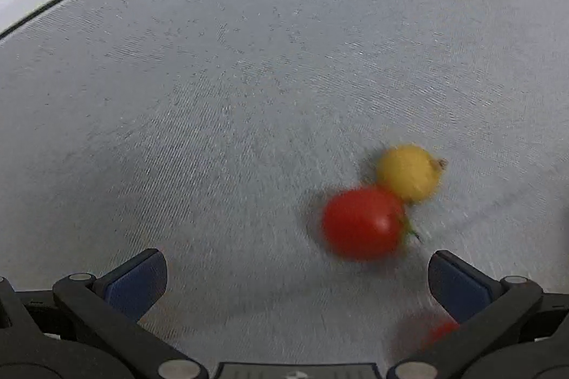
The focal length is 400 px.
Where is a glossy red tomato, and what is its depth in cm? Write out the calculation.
Pixel: (364, 223)
Edge pixels: (323, 232), (405, 215)
Size in pixels = √((405 − 323)² + (232 − 215)²) = 84 px
Real size ≈ 3.2 cm
Distance from the camera = focal length × real size / size in pixels = 400 × 3.2 / 84 = 15.2 cm
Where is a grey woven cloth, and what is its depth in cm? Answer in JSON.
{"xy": [186, 108], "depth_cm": 18.5}
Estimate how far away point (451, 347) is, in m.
0.066
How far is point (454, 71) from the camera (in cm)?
18.8
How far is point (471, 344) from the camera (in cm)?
6.6
